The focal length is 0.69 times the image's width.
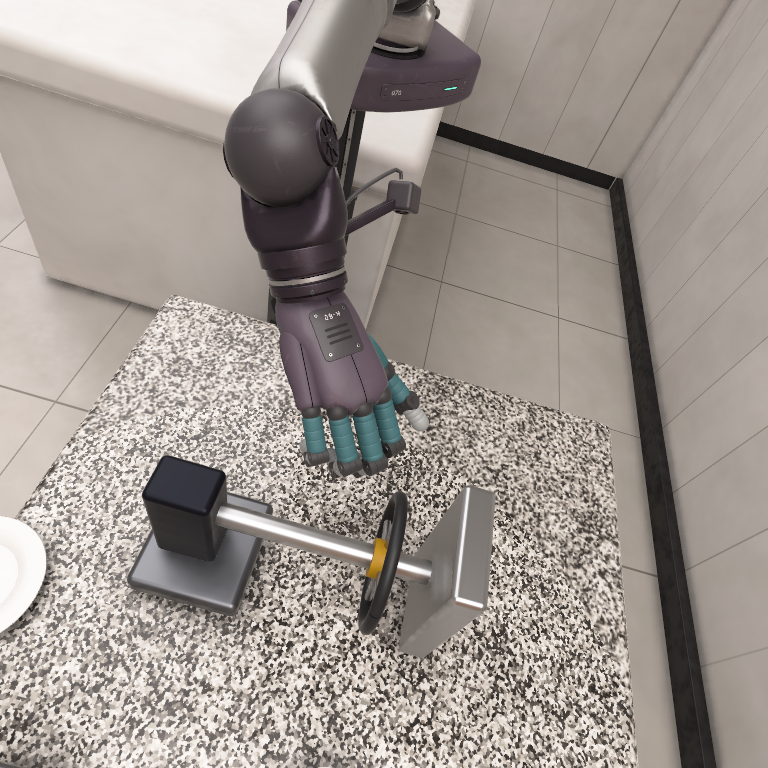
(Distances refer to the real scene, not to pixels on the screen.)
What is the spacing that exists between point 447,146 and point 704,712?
123.83 inches

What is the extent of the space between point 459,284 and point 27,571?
7.318 feet

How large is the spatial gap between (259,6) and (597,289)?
79.61 inches

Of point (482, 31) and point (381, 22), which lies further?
point (482, 31)

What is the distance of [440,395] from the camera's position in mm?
1035

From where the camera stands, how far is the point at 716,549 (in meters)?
1.709

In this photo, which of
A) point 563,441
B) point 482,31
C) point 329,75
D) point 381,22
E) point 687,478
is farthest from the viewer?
point 482,31

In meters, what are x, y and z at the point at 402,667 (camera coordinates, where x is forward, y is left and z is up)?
(0.732, -0.025, -0.386)

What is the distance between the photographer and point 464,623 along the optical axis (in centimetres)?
57.8

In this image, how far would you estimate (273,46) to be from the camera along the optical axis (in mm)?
1606

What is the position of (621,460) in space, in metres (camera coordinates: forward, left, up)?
(2.179, -0.962, -0.310)

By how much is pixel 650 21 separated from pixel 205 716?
3.548m

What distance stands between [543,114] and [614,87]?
402 mm

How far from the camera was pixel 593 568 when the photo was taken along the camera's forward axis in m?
0.882

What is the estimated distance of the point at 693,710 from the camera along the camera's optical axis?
155.7 centimetres

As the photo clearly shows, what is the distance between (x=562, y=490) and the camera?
962 mm

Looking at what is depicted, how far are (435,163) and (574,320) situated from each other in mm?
1358

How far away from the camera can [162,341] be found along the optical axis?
97.4 centimetres

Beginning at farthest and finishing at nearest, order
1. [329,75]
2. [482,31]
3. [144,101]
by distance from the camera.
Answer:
[482,31], [144,101], [329,75]

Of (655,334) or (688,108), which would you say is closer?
(655,334)

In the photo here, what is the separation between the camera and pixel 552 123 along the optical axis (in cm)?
329.3

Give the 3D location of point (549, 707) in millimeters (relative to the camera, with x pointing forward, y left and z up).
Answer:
(741, -228, -446)

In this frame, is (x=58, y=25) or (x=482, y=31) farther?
(x=482, y=31)
